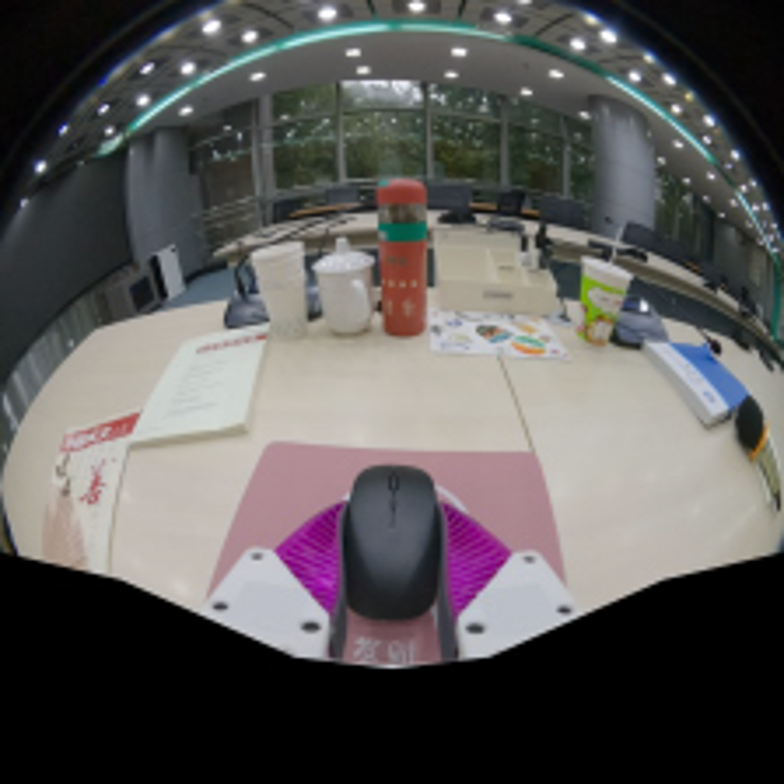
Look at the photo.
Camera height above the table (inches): 9
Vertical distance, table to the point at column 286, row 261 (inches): 5
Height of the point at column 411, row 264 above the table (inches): 4
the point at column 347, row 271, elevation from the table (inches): 4
